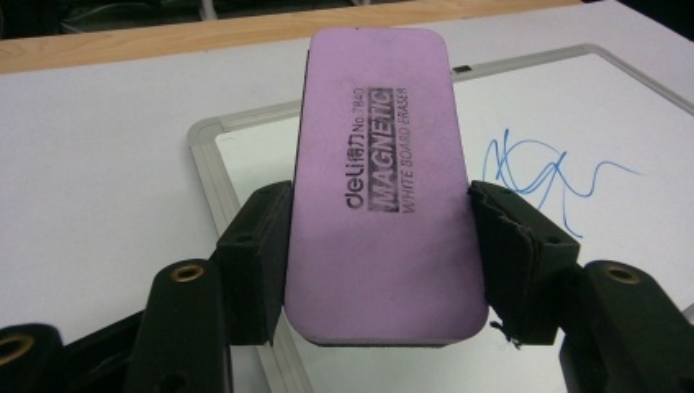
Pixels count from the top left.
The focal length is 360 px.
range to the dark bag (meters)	Can't see any dark bag.
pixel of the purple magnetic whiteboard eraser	[380, 182]
